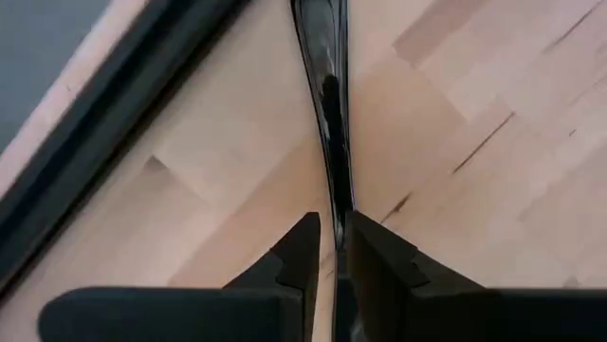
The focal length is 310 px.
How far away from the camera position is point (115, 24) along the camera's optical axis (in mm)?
112

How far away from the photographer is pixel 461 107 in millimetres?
122

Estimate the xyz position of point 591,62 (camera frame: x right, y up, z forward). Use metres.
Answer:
(0.109, 0.043, 0.116)

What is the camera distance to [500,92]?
120mm

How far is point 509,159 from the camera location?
125mm

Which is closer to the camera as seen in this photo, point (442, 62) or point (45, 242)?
point (442, 62)

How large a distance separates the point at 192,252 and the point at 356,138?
9.0 centimetres

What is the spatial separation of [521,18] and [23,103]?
0.212m

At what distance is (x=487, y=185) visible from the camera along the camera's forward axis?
0.127 metres

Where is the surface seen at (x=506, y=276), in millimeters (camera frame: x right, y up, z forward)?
(88, -45, 134)

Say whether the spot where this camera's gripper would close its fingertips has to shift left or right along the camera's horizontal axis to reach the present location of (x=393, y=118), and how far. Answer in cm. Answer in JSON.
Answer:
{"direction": "right", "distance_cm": 2.5}

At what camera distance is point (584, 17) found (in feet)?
0.373

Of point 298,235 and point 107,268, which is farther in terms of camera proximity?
point 107,268

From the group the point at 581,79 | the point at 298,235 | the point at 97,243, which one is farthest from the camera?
the point at 97,243

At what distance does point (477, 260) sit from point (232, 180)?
112 millimetres

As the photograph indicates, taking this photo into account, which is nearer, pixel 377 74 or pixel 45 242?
pixel 377 74

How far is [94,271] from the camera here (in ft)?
0.480

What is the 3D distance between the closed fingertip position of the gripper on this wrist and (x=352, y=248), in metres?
0.016

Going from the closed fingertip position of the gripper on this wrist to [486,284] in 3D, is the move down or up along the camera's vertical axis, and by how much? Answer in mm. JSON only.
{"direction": "down", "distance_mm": 30}

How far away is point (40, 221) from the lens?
0.132 metres

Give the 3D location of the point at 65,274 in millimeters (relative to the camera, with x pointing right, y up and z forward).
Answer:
(-117, -49, 147)

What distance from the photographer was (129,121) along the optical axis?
122 millimetres

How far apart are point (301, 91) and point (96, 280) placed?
0.133m

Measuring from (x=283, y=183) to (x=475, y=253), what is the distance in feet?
0.292

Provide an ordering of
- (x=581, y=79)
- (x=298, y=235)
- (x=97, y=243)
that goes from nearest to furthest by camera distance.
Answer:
(x=298, y=235) → (x=581, y=79) → (x=97, y=243)

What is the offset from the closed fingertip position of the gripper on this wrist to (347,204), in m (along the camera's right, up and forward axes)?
(0.008, 0.006, 0.021)

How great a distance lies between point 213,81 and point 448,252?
0.124 meters
